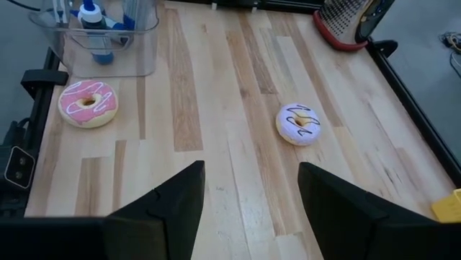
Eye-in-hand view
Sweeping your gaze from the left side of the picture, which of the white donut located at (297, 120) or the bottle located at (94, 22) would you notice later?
the white donut
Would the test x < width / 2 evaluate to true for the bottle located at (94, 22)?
yes
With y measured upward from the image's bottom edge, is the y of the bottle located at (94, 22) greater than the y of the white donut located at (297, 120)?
yes
